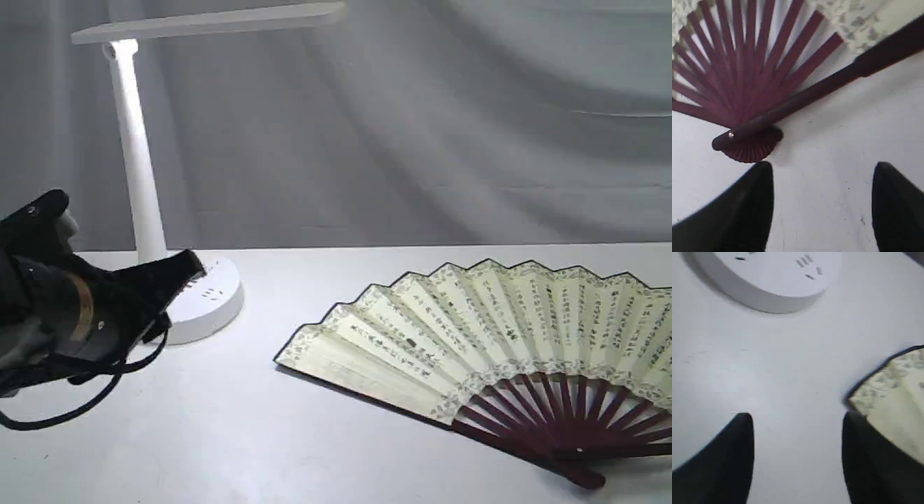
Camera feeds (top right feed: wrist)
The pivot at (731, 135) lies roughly 5 in from the fingertips.
